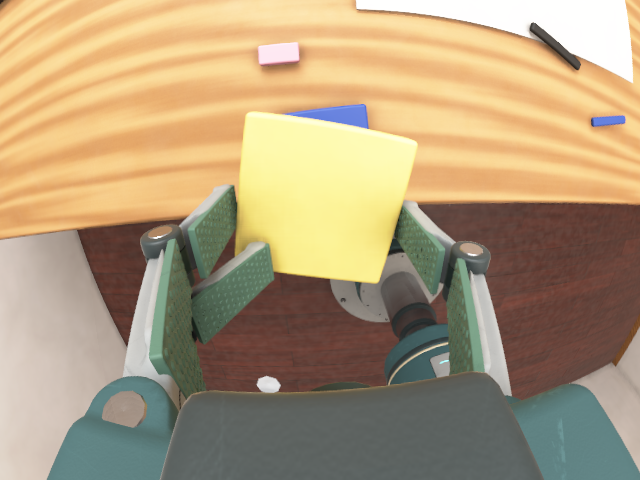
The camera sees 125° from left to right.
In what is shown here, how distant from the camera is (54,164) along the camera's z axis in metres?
0.352

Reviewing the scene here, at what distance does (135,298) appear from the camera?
4.459 ft

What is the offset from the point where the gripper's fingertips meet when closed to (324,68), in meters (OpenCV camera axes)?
(0.006, -0.212, 0.149)

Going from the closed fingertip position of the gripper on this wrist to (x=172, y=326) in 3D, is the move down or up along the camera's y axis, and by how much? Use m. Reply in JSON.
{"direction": "down", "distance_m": 0.026}

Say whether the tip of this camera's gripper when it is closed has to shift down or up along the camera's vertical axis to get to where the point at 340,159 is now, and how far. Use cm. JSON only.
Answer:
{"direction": "up", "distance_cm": 4.2}

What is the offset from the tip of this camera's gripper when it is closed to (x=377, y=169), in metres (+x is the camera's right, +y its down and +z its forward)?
(0.034, -0.037, -0.013)

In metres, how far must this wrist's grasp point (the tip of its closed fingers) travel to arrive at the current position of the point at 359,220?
0.026

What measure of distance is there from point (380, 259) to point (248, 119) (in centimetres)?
11.9

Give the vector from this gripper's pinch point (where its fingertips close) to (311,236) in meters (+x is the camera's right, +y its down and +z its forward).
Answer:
(-0.005, 0.001, 0.005)

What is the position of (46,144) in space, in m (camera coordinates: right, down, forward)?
(-0.481, -0.168, 0.336)

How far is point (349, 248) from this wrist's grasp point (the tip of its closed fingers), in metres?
0.023

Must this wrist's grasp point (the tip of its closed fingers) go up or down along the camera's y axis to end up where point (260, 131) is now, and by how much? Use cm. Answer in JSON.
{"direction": "up", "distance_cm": 5.6}

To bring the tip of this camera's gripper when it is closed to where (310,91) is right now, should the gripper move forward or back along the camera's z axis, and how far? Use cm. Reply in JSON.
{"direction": "forward", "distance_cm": 16.2}

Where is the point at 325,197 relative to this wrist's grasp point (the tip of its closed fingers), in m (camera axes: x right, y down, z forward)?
(0.004, -0.022, -0.006)

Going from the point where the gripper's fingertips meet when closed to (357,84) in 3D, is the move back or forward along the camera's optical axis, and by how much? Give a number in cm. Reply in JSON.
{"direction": "forward", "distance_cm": 15.9}

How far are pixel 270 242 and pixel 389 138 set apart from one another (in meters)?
0.095

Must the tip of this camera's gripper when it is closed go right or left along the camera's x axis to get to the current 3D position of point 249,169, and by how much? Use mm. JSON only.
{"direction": "left", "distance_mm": 39}

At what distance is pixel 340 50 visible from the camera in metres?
0.315

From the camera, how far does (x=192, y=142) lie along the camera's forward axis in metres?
0.359

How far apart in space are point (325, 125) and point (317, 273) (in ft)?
0.310
